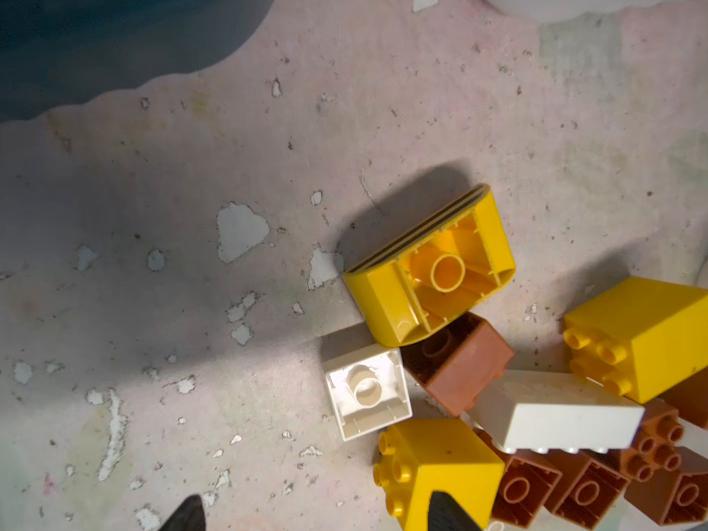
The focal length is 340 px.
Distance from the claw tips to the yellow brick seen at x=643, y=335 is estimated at 14 cm.
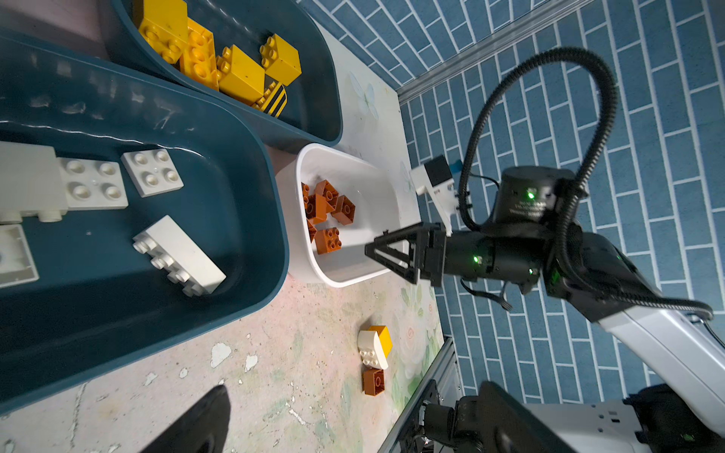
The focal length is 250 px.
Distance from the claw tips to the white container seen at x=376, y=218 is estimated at 40 cm.
